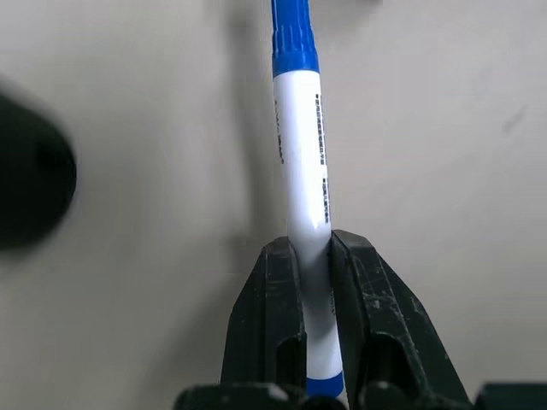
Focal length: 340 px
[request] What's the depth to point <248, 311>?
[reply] 6.9 centimeters
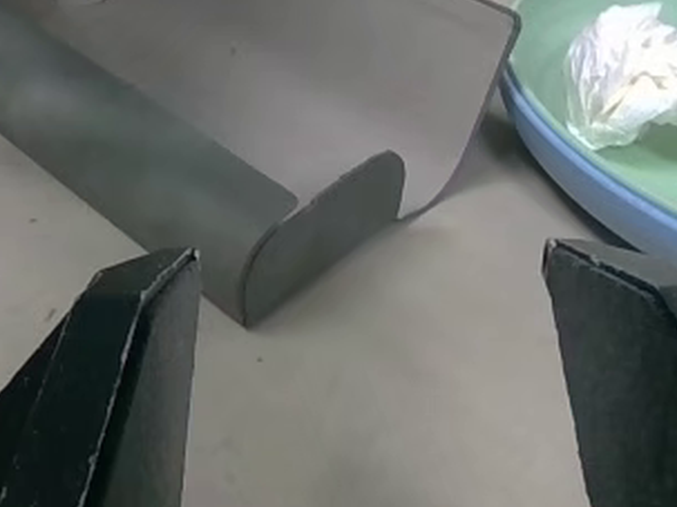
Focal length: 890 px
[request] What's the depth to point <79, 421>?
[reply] 6.6 centimeters
